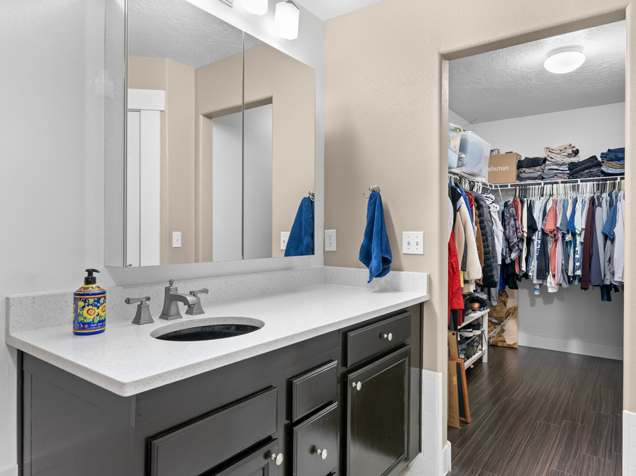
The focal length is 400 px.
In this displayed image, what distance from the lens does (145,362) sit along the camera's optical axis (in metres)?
0.94

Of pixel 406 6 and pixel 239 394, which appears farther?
pixel 406 6

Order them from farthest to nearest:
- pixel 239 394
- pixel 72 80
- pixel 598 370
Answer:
pixel 598 370
pixel 72 80
pixel 239 394

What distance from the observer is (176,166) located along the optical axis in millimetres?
1531

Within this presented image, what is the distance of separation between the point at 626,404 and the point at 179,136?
6.86 feet

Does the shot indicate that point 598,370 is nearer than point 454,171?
No

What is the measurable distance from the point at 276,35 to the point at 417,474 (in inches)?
93.7

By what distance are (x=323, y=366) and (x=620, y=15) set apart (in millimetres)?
1860

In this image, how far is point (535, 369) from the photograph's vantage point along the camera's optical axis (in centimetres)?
367

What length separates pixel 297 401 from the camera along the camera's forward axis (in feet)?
4.12

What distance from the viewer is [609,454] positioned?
2233 mm

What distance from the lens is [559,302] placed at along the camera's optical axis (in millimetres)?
4254

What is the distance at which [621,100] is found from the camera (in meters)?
3.80

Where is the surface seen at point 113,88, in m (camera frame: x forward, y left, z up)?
(1.39, 0.71, 0.52)

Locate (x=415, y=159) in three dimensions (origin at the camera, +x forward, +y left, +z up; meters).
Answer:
(2.07, -0.51, 0.41)

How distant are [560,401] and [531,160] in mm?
2352

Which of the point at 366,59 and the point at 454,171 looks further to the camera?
the point at 454,171

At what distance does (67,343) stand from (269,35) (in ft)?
5.59

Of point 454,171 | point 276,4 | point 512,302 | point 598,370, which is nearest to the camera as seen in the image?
point 276,4

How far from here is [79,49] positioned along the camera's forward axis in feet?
4.41

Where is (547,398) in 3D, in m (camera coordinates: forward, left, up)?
(2.99, -1.74, -1.22)

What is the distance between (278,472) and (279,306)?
0.64 meters

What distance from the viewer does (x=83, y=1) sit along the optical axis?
4.45 ft
